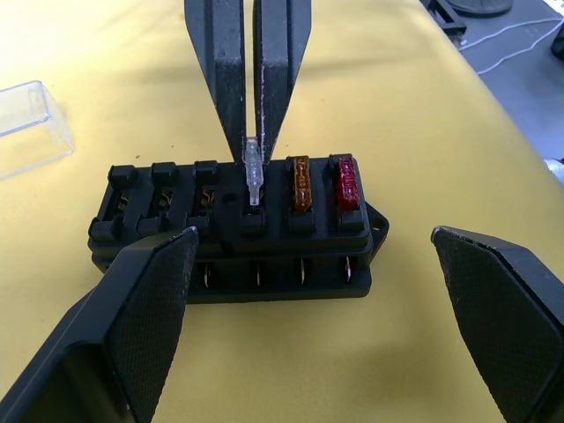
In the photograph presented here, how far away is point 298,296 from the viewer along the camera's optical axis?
118 mm

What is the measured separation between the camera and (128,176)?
4.83 inches

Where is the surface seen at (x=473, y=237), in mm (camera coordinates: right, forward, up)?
(46, 83, -7)

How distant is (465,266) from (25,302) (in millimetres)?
146

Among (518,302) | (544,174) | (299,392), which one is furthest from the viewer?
(544,174)

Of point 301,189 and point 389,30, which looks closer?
point 301,189

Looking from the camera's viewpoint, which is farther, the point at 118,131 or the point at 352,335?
the point at 118,131

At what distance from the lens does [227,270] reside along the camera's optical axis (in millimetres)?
115

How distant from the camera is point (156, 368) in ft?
0.235

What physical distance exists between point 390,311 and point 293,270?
3.5cm

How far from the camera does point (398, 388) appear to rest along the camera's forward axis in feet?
0.323

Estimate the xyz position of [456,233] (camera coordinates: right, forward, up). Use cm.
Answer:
(4.5, 8.8, -0.6)

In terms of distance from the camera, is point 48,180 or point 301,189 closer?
point 301,189

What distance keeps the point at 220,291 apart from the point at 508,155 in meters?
0.141

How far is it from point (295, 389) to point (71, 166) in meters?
0.143

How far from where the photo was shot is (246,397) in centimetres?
10.2

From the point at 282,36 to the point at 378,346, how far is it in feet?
0.316

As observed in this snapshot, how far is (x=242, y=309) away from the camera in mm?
120

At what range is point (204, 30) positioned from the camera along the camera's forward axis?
96 millimetres

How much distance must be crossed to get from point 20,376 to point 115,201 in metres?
0.080

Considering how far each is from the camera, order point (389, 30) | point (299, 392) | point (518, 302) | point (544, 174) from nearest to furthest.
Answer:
point (518, 302), point (299, 392), point (544, 174), point (389, 30)

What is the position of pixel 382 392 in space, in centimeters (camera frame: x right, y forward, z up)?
(2.9, 9.9, -5.2)

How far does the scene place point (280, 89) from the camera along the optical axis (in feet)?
0.332
